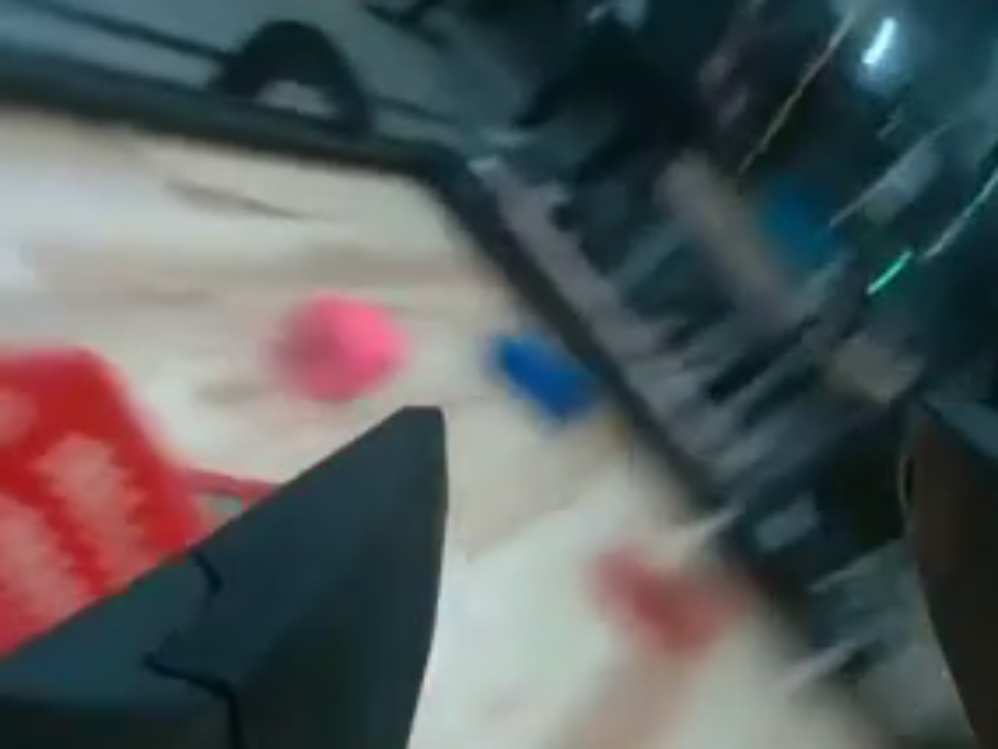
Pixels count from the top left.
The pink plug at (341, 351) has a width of 2.1 inches.
